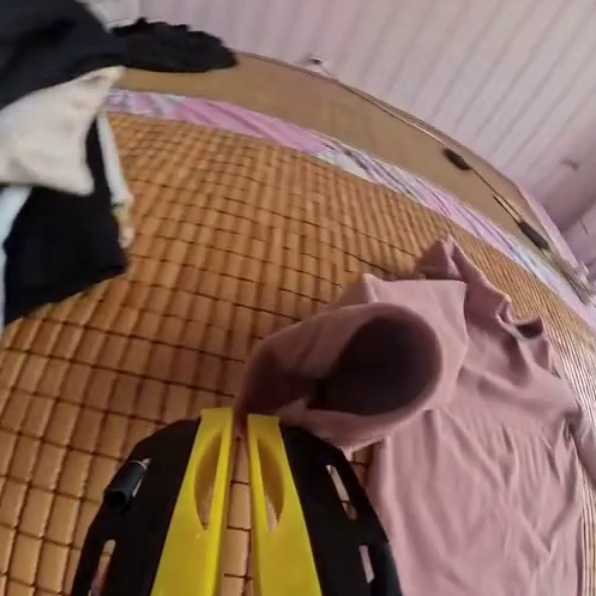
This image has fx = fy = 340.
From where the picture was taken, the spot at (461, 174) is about 1148 millimetres away.
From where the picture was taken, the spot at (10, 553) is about 139 millimetres away.
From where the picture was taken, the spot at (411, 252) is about 602 millimetres away.
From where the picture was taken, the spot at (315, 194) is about 603 millimetres away.
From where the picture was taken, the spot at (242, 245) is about 442 millimetres away.
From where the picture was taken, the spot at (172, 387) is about 282 millimetres away.
